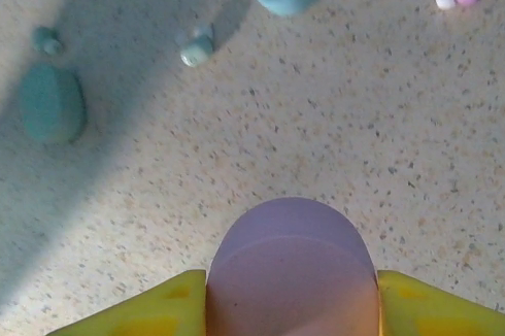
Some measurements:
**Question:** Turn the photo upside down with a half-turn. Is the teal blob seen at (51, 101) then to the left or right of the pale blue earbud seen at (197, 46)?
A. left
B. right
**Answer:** B

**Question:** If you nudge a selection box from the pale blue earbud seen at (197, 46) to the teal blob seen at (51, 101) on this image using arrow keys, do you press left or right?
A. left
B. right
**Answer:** A

